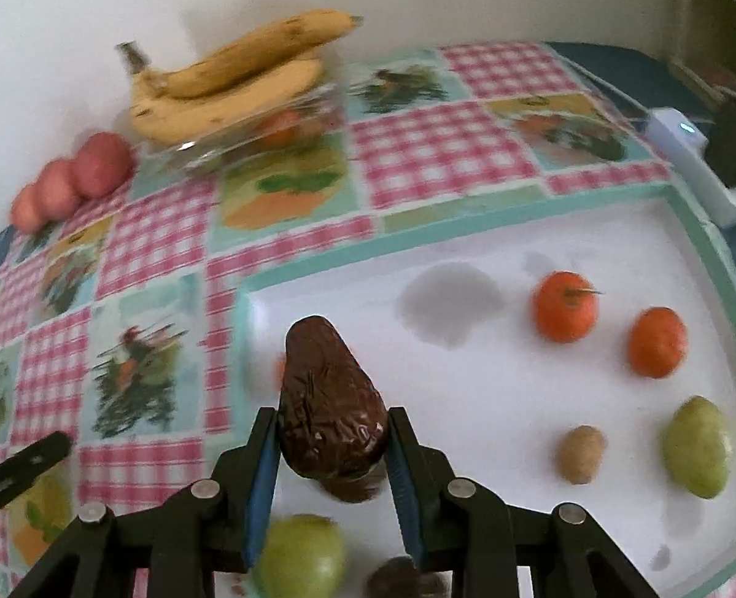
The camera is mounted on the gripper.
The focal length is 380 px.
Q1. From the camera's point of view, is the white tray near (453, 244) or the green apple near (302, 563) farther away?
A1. The white tray.

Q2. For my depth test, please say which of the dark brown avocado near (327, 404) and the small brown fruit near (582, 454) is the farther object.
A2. The small brown fruit.

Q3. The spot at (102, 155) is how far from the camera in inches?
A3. 12.5 inches.

